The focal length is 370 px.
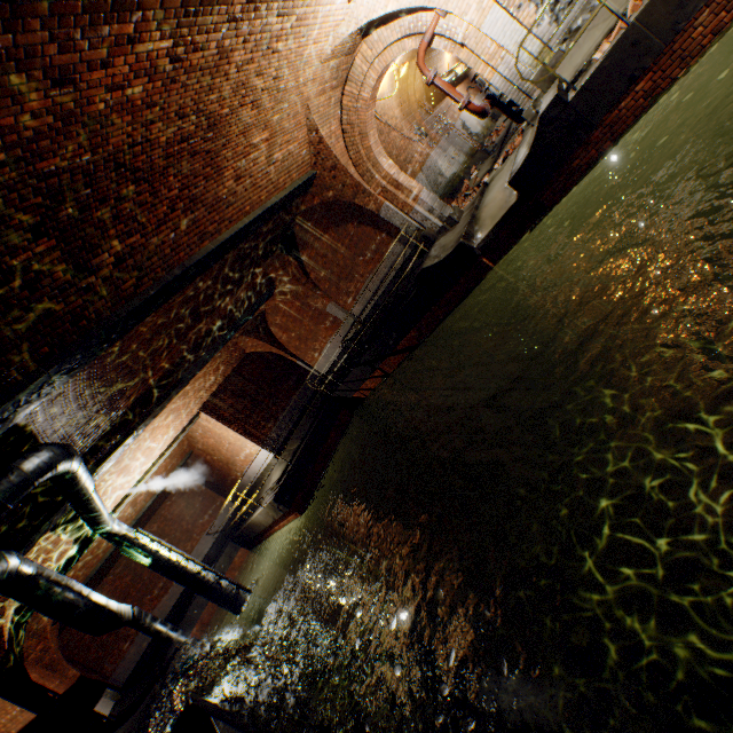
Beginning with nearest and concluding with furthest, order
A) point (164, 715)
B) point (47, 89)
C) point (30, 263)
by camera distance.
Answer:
1. point (47, 89)
2. point (30, 263)
3. point (164, 715)

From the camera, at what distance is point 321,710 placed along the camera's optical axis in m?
11.1

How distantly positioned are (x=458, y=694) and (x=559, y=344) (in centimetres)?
873

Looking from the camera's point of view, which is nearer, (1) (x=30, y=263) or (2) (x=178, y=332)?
(1) (x=30, y=263)

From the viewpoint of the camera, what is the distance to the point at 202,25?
4.45 metres

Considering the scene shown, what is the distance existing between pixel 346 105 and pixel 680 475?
11.6 metres

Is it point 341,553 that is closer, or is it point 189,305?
point 189,305

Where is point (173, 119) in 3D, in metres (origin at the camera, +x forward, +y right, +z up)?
(5.16, -2.72, 3.47)

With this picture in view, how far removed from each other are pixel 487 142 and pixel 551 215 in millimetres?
12629

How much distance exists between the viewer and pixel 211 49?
16.1 ft

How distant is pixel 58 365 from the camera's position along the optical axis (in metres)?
5.27

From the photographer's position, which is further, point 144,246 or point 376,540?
point 376,540

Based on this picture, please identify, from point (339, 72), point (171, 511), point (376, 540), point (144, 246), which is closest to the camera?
point (144, 246)

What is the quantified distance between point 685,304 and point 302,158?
383 inches

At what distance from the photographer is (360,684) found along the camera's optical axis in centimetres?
1078

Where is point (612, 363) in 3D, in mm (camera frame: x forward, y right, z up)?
(9016, 6043, 70)

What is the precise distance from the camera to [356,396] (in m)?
15.6

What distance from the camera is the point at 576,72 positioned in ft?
23.4

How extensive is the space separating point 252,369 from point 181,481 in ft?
34.9

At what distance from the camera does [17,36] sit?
114 inches

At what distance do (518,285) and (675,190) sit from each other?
3465 mm

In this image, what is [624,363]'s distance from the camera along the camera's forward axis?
8.73 metres

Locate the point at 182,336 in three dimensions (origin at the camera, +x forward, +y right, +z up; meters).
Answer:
(10.05, -5.04, 0.83)
